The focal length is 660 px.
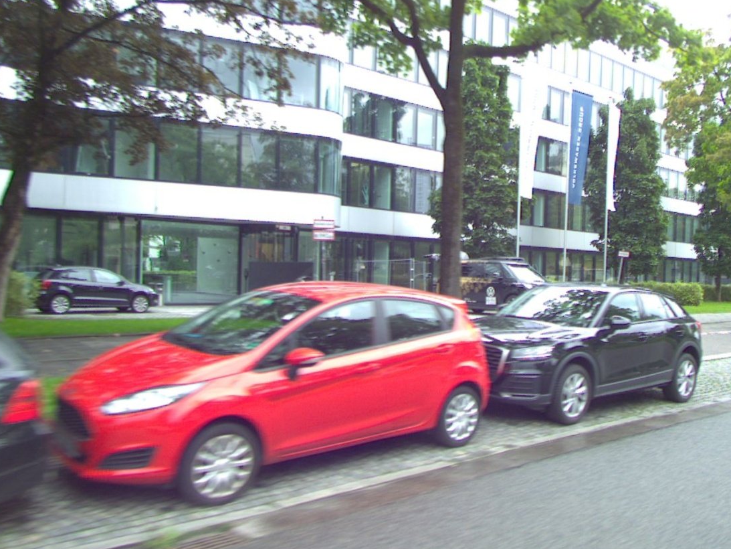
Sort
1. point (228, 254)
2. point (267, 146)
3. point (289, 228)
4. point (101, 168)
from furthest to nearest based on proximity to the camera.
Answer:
point (228, 254) → point (289, 228) → point (267, 146) → point (101, 168)

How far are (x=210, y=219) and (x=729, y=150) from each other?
18.6 m

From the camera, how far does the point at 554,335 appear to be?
23.4 feet

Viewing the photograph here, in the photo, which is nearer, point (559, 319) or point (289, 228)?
point (559, 319)

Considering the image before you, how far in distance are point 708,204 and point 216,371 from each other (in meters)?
50.6

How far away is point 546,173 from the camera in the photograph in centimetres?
4048

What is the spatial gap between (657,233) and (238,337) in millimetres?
37831

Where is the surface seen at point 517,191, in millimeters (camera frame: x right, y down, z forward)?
(6825, -3571, 29765)

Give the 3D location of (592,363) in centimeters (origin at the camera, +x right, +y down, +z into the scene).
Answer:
(259, 98, 751)

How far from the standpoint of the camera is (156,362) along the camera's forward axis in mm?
4758

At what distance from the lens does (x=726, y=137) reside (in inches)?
764

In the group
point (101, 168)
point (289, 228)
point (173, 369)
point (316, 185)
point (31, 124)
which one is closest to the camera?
point (173, 369)

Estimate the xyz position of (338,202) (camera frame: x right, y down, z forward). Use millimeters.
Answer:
(-1100, -2835, 27310)

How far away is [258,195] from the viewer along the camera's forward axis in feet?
83.9

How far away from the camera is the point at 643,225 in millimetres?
37444

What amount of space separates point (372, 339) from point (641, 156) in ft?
119

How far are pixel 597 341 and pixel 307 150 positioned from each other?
20.2m

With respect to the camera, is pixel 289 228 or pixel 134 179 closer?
pixel 134 179

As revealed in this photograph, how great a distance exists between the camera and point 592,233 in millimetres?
43756

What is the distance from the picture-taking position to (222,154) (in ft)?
95.6

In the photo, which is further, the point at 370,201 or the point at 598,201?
the point at 598,201

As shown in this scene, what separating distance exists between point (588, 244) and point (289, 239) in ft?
70.2

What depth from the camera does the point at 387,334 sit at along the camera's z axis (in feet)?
18.5
